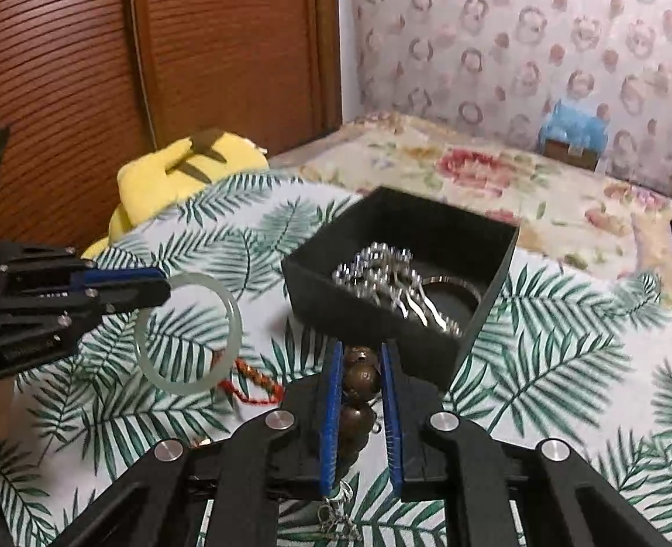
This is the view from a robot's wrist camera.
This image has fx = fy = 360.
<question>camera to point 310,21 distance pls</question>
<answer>approximately 110.9 cm</answer>
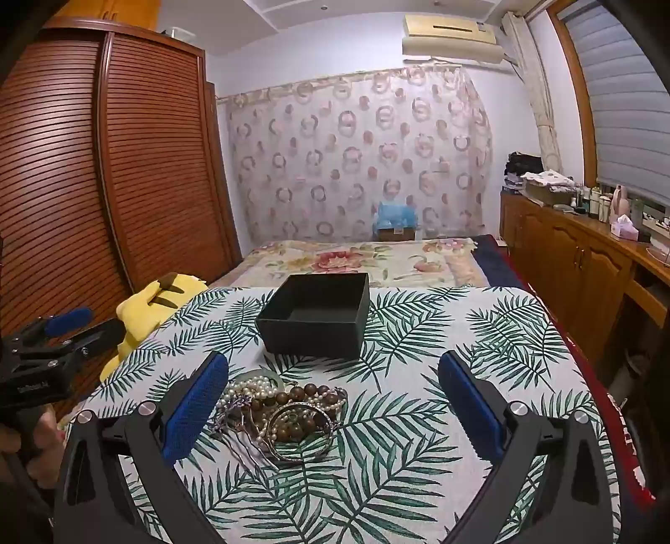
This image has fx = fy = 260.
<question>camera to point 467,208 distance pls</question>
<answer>approximately 191.7 cm</answer>
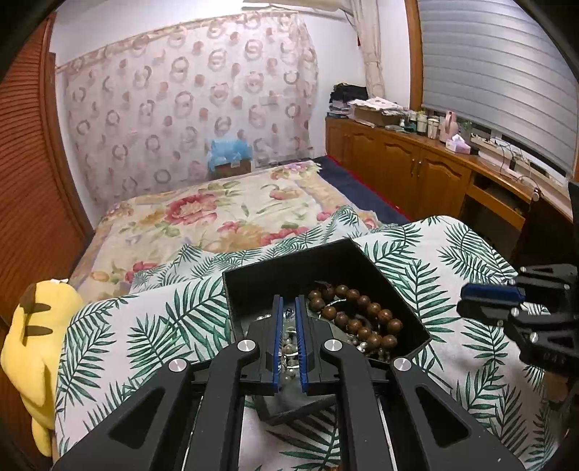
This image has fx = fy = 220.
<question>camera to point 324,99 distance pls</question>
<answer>approximately 180.9 cm</answer>
